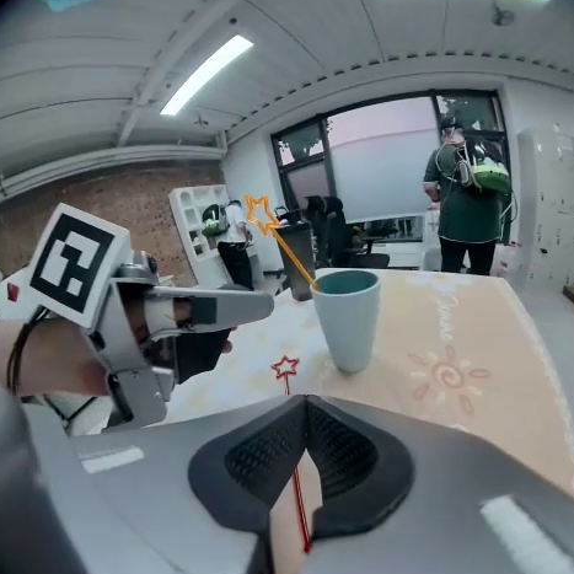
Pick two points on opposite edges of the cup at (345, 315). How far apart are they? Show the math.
True size: about 13.5 cm
Edges: (345, 271), (345, 371)
Size in the image = 371 - 271 = 100 px
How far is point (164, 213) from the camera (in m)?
2.32
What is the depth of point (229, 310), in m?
0.14
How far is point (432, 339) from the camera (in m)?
0.26
